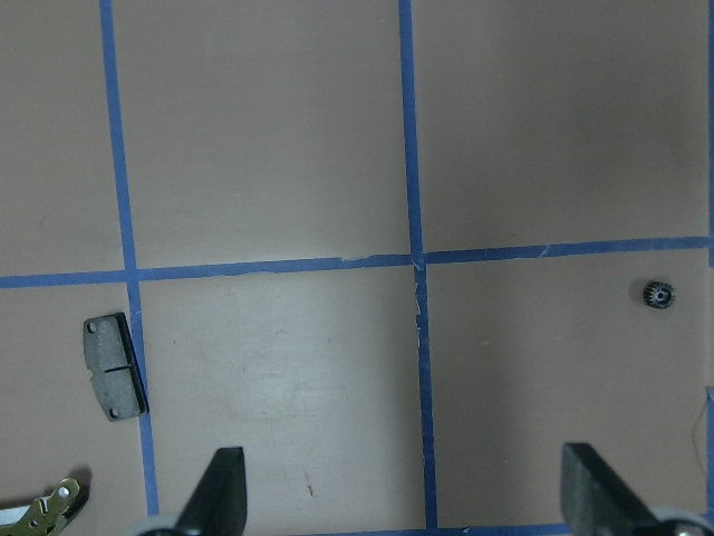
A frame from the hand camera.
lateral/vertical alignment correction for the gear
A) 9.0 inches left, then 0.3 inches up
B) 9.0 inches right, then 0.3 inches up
B) 9.0 inches right, then 0.3 inches up
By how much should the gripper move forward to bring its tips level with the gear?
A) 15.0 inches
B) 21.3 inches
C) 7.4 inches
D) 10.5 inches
D) 10.5 inches
